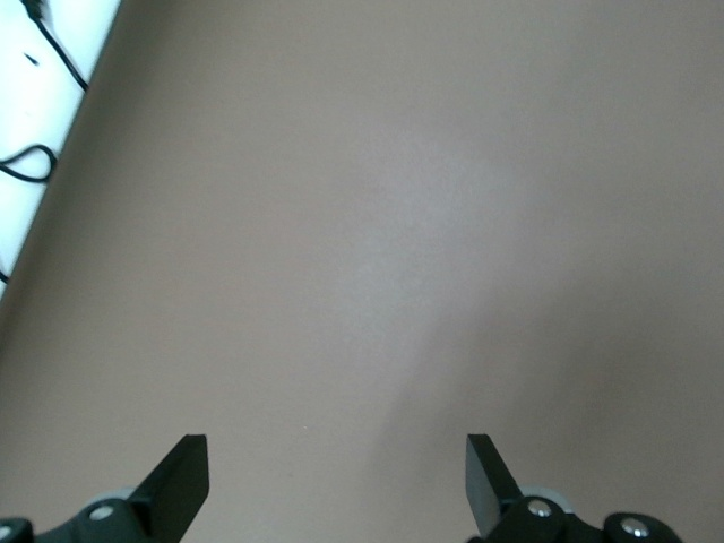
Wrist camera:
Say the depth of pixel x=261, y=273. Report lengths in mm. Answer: 389 mm
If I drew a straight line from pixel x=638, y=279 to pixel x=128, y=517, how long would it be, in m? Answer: 0.344 m
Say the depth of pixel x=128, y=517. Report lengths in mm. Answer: 102 mm
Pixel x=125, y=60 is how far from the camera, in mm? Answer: 421 mm
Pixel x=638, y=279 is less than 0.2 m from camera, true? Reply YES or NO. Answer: NO
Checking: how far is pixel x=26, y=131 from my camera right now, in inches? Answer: 15.8 in
